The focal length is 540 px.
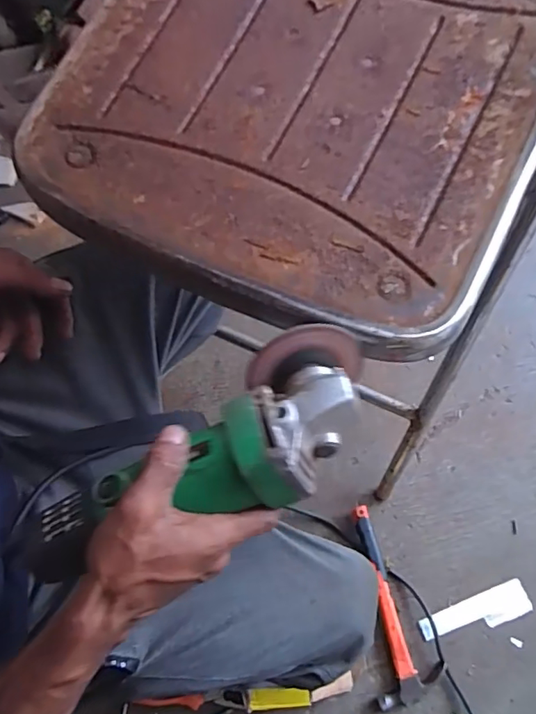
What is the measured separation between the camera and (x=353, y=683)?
0.62m

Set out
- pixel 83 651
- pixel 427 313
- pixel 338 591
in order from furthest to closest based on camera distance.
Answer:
pixel 338 591 → pixel 427 313 → pixel 83 651

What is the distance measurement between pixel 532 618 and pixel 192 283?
61.6 cm

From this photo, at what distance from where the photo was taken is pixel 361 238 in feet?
1.37

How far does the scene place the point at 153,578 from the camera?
0.32 m

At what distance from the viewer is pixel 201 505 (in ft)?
1.12

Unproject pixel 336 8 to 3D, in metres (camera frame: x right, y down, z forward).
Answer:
(0.058, -0.266, 0.508)

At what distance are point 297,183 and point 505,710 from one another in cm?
66.4

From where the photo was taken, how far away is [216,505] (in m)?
0.34

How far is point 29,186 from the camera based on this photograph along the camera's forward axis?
44.8cm

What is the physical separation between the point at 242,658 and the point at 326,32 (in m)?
0.54

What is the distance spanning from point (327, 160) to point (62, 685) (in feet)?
1.36

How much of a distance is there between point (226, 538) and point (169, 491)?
4.9 centimetres

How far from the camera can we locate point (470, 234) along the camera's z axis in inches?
16.24

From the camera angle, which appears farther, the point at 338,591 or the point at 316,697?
the point at 316,697

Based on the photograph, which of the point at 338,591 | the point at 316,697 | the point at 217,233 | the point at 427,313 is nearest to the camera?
the point at 427,313

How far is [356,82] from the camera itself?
480mm

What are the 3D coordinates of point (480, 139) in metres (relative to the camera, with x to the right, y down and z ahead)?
(0.162, -0.154, 0.446)

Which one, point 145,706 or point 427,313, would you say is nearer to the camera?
point 427,313

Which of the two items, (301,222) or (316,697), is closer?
(301,222)

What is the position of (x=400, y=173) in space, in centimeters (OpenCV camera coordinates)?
(10.1, -12.9, 44.1)

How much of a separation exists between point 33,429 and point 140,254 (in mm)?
233

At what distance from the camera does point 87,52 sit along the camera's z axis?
492 mm
